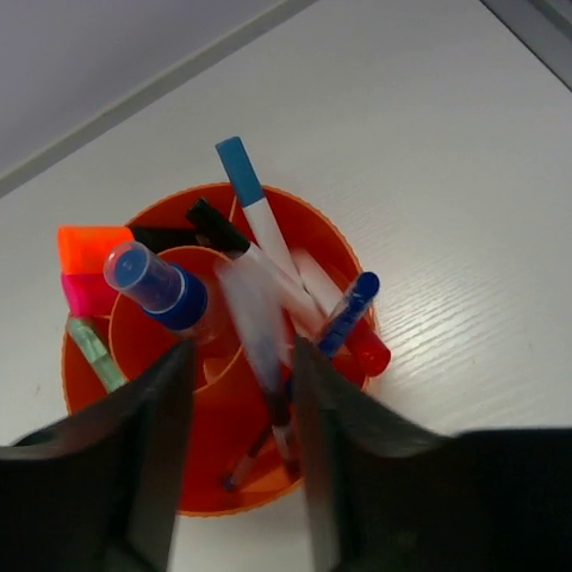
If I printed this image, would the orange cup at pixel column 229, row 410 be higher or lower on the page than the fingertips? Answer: lower
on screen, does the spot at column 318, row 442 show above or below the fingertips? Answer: below
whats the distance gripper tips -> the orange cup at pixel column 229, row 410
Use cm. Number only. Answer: 5.5
